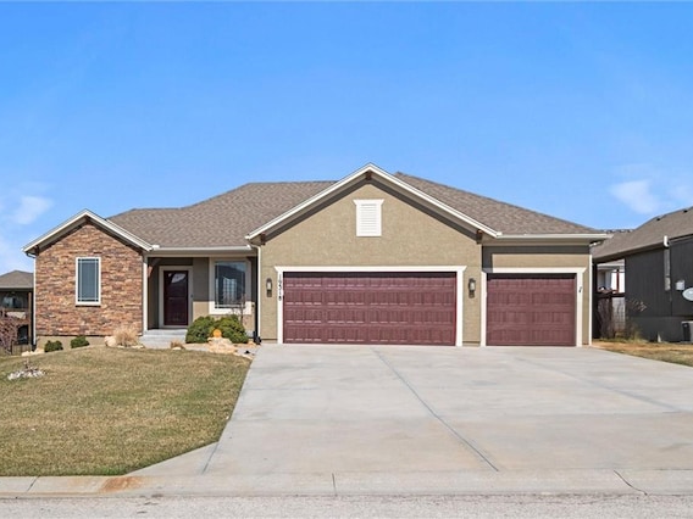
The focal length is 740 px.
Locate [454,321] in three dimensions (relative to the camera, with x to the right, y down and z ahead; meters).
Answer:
(3.39, 1.93, 23.04)

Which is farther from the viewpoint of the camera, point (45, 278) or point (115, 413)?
point (45, 278)

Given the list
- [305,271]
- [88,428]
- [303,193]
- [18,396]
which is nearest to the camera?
[88,428]

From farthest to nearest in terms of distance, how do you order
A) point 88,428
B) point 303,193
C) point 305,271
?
point 303,193
point 305,271
point 88,428

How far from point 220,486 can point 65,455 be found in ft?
7.32

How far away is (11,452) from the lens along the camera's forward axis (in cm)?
865

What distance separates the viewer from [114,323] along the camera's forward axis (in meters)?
25.0

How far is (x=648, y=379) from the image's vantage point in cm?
1500

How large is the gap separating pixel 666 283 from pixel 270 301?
53.5ft

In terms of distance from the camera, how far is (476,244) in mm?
23007

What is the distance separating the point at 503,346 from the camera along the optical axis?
75.9 ft

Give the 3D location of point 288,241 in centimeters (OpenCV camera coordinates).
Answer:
(-184, -56, 2340)

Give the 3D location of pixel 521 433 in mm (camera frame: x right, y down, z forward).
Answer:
(2313, 2297, 9686)

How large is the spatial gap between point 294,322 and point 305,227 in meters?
3.03

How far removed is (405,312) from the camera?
23095mm

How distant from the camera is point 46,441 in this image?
9.17 meters

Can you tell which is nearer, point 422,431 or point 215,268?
point 422,431

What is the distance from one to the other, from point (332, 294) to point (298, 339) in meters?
1.78

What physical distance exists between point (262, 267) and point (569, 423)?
14.5 m

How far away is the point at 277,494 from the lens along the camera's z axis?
715 centimetres

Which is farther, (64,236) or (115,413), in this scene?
(64,236)

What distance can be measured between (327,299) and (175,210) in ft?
31.4

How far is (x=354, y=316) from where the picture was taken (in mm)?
23156
